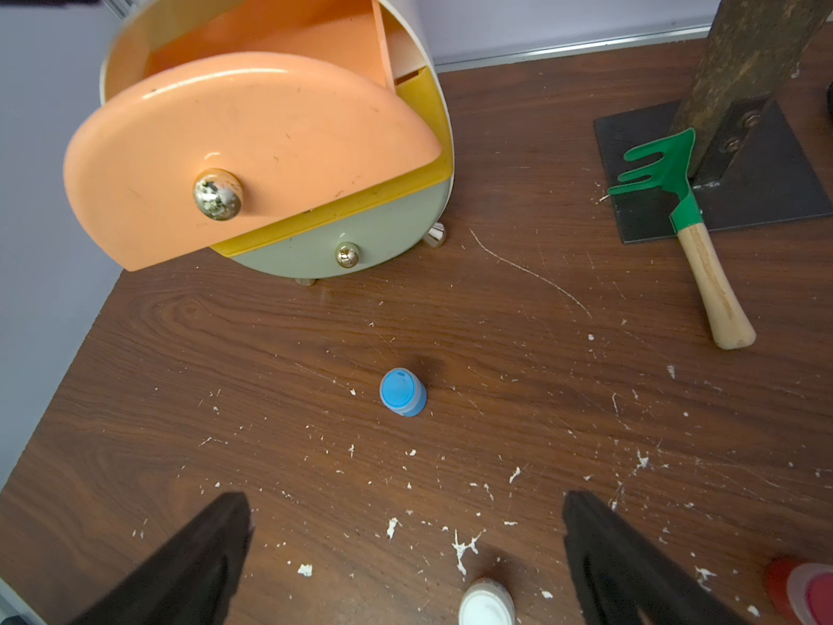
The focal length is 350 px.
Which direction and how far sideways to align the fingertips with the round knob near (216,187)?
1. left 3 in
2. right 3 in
1. left 3 in
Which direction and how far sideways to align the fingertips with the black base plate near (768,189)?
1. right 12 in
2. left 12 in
1. right 12 in
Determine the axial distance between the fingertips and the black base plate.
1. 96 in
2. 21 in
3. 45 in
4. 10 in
4. 10 in
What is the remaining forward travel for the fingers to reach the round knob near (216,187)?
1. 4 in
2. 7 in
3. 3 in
1. 4 in
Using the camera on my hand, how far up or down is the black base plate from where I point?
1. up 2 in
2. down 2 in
1. up 2 in
